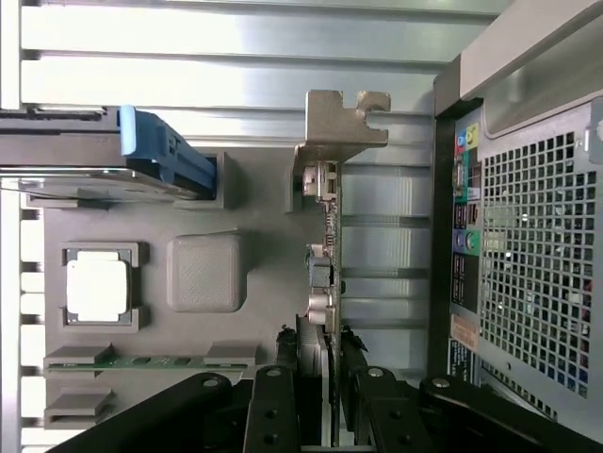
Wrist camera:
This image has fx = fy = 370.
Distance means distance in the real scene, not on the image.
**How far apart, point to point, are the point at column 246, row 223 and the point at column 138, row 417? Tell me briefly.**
That's roughly 7.8 inches.

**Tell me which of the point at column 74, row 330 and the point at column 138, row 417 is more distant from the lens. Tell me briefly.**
That's the point at column 74, row 330.

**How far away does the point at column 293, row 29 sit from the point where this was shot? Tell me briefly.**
11.0 inches or so.

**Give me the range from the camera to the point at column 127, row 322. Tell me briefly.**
Around 10.4 inches.

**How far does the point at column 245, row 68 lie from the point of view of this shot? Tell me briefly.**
That's 11.0 inches.

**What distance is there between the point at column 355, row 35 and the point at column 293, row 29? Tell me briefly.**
Approximately 1.9 inches.

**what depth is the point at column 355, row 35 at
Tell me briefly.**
Maybe 11.1 inches.

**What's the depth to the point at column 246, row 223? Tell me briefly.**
It's roughly 10.9 inches from the lens.

